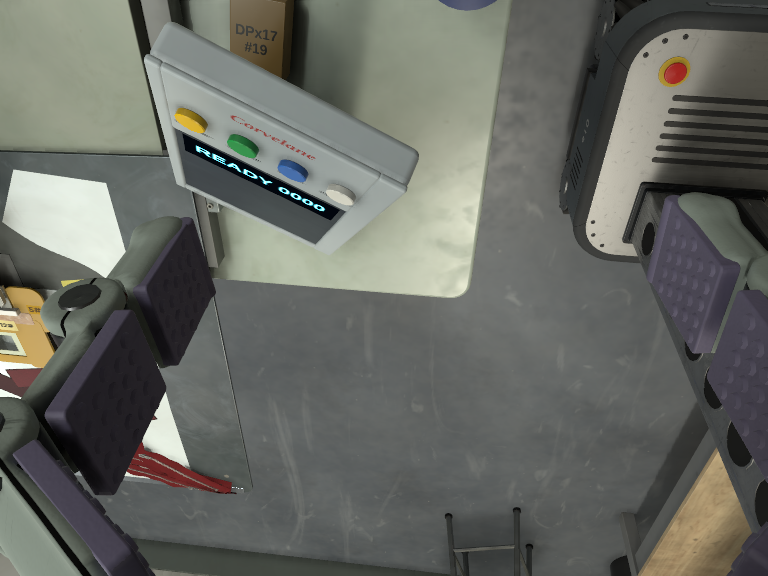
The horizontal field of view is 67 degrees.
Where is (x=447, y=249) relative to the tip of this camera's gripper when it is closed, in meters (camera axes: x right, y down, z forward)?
(0.051, -0.026, 0.415)

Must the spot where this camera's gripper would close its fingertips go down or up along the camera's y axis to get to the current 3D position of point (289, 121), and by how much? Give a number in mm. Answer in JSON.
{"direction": "up", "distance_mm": 75}

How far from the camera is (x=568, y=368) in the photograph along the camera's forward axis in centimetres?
169.7

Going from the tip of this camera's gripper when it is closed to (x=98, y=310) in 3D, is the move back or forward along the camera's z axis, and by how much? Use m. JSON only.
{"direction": "back", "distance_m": 0.031}

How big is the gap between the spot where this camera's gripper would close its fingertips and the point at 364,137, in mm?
183

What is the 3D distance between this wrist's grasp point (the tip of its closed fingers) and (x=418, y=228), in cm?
40.7

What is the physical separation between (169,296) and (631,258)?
1.16 m

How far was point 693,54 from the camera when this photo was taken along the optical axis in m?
0.91

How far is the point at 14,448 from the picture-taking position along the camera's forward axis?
0.09 m

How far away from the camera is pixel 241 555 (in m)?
2.57

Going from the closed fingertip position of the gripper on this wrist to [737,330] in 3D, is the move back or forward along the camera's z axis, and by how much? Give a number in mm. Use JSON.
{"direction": "back", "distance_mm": 38}

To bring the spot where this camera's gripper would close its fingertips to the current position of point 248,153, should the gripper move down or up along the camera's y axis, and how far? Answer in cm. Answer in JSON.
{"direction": "up", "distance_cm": 6.7}

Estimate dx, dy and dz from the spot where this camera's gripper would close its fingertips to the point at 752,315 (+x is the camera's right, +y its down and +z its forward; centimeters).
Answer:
(5.2, 1.5, -4.3)

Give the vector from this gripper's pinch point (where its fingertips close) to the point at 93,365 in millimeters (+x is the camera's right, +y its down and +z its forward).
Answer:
(-58, 23, -42)

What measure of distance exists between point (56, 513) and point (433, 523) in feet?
7.86

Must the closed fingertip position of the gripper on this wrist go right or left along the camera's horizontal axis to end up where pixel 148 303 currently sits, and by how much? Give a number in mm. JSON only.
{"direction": "left", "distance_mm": 57}

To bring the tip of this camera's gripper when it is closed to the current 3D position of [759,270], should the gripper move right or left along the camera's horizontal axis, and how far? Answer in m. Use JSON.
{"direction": "right", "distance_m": 0.057}

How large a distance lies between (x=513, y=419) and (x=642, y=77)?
1.19m

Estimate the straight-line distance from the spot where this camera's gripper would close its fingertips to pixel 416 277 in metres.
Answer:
0.44

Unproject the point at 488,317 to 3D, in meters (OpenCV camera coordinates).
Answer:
(0.289, 0.081, 1.609)
